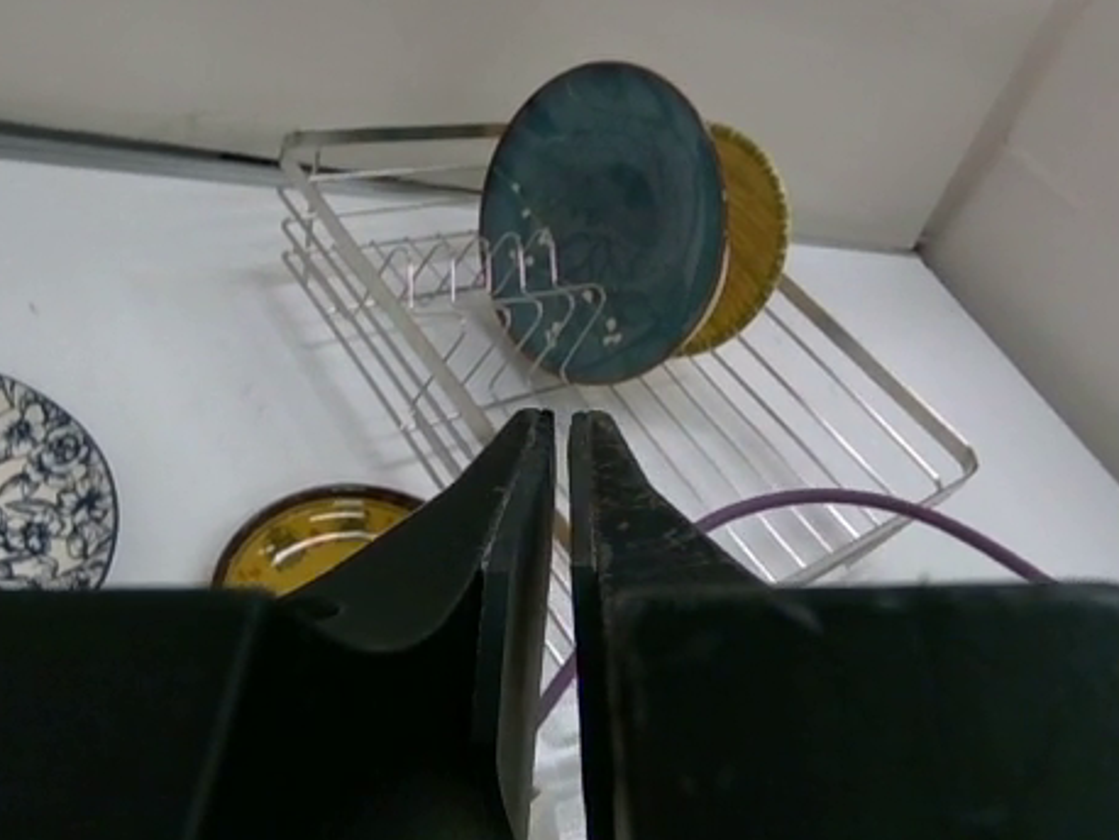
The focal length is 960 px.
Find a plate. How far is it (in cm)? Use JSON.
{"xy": [602, 172], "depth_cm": 60.5}
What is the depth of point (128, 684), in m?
0.032
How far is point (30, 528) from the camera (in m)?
0.450
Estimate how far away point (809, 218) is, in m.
1.055
